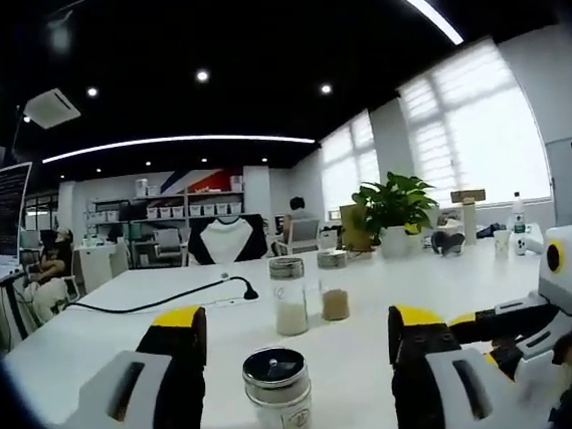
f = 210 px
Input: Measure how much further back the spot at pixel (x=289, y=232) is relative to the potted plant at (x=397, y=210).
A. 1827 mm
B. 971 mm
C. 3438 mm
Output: A
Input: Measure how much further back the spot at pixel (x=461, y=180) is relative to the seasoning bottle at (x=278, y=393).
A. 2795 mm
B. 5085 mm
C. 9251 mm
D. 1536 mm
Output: D
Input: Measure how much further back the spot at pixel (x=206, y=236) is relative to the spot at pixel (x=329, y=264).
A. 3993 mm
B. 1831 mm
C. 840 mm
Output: C
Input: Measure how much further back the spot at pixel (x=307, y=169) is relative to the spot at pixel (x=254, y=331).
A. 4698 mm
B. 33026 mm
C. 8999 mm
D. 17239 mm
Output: A
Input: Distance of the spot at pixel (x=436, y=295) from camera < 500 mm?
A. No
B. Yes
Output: B
